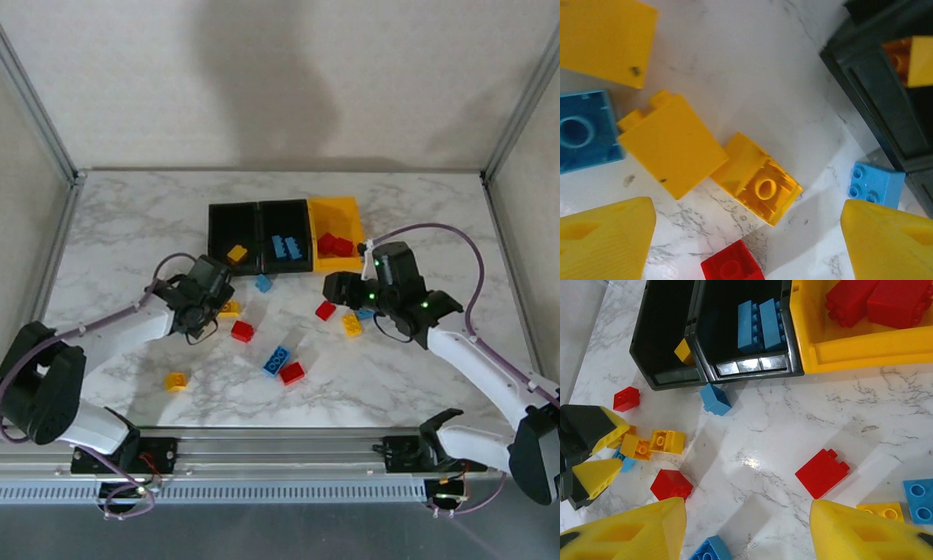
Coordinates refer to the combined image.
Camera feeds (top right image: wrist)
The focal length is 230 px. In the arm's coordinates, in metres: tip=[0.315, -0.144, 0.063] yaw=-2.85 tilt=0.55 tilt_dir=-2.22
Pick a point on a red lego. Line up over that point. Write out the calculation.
Red lego: at (732, 268)
Where the gripper would land: (720, 181)
Error right in the picture ≈ 0.007 m
Error up in the picture ≈ -0.060 m
Picture right, in the arm's axes = (cos(yaw), sin(yaw)) = (cos(-2.85), sin(-2.85)) = (-0.958, -0.287)
Picture up, in the arm's axes = (-sin(yaw), cos(yaw)) = (0.287, -0.958)
Move = error right * picture right + error up * picture up = 0.007 * (-0.958, -0.287) + (-0.060) * (0.287, -0.958) = (-0.024, 0.055) m
New position = tip + move = (0.315, -0.144) + (-0.024, 0.055) = (0.291, -0.089) m
Length of the move = sqrt((-0.024)^2 + 0.055^2) = 0.060 m
Lined up before moving (within 0.02 m)? 0.060 >= 0.02, so no
